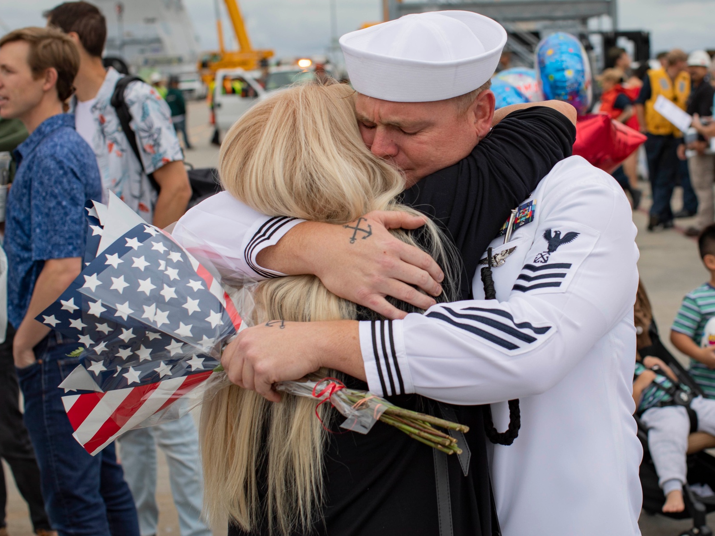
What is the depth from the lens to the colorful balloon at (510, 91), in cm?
369.9
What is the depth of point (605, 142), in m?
3.230
